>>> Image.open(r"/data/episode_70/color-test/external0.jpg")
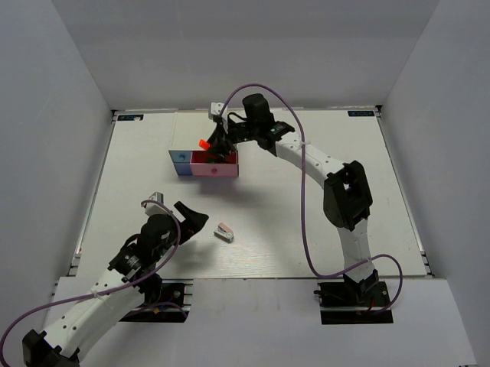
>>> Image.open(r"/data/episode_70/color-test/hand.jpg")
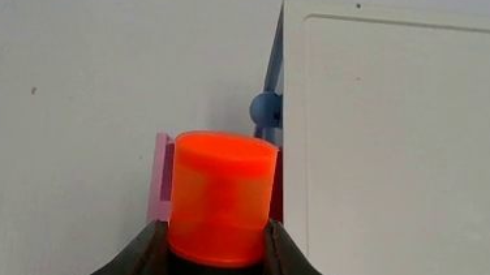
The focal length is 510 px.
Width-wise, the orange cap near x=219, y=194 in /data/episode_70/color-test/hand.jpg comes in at 2.5 cm.
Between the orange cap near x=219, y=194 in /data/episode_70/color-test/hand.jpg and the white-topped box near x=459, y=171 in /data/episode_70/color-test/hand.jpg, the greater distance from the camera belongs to the white-topped box.
